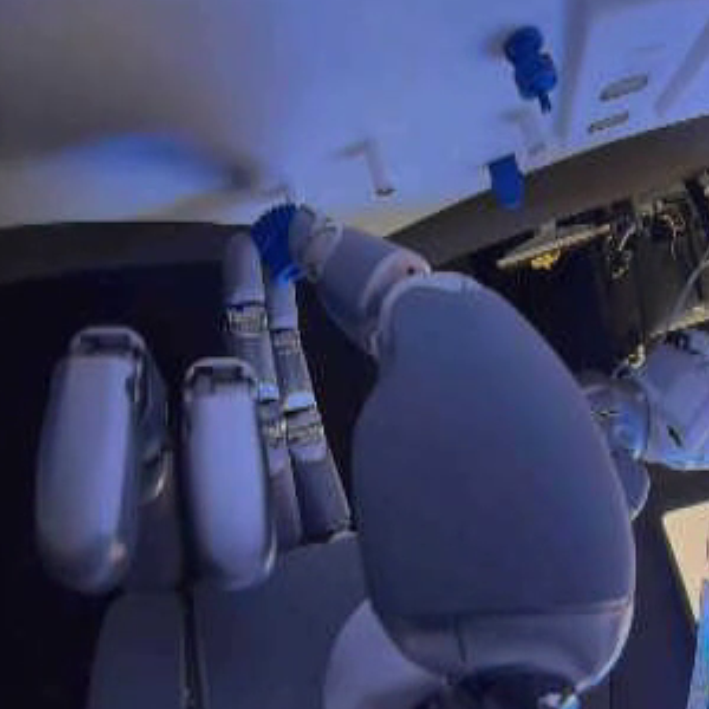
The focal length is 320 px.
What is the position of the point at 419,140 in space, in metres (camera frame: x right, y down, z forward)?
(0.030, -0.080, 0.135)

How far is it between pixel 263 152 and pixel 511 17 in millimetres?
94

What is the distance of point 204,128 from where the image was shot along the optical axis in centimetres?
8.5

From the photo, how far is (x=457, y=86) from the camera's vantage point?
0.099 meters

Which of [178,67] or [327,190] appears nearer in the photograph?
[178,67]

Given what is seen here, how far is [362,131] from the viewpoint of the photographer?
0.383 feet

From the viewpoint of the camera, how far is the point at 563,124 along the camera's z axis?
13.1 cm

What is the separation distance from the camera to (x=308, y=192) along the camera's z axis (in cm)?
15.8

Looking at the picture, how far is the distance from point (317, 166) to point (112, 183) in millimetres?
86

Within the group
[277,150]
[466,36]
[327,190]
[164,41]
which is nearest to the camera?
[164,41]

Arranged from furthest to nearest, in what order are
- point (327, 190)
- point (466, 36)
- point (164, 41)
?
point (327, 190) > point (466, 36) > point (164, 41)

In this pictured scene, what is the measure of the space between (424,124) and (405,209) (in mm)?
114

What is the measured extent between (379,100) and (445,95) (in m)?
0.028

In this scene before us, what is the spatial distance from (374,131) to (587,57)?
8.9cm

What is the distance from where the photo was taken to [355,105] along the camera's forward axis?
99mm

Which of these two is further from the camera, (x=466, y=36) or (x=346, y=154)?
(x=346, y=154)

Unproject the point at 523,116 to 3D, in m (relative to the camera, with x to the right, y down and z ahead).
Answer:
(0.084, -0.095, 0.129)

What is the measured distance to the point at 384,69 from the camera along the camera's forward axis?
0.277 ft

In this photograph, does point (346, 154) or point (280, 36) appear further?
point (346, 154)

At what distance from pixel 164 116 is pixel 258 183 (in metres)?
0.060

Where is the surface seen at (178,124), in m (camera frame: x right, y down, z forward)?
(-0.053, -0.056, 0.078)

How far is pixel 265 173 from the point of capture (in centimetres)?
12.6

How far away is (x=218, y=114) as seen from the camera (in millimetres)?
82
